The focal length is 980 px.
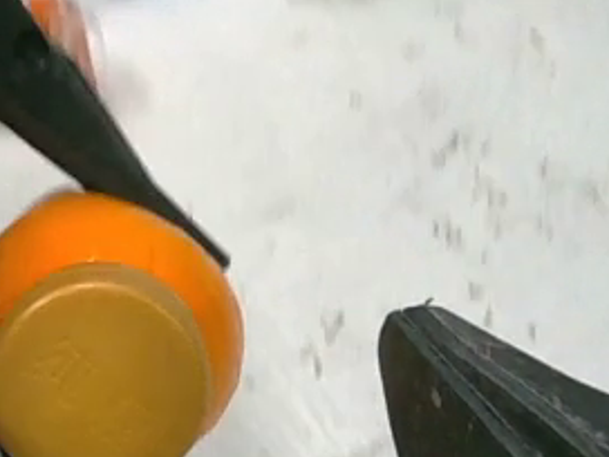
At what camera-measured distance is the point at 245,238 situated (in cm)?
53.0

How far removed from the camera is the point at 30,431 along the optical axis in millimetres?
161

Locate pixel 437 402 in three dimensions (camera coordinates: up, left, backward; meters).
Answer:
(-0.022, -0.016, -0.130)

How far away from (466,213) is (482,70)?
0.097 m

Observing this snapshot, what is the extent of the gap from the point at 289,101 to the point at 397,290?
0.136 metres

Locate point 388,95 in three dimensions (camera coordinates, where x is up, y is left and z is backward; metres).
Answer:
(0.077, -0.046, -0.574)

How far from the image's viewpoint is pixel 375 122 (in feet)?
1.852

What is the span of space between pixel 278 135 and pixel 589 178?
0.166 m

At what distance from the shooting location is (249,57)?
595 mm

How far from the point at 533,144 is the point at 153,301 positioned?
418 mm

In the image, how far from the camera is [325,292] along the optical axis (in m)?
0.512

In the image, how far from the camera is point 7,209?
1.801 ft

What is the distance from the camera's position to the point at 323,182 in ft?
1.792

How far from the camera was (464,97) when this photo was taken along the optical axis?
0.569 metres

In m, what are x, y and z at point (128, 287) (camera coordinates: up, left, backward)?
(-0.010, 0.030, -0.163)

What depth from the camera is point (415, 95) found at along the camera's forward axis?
1.878ft

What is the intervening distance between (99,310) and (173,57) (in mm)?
457
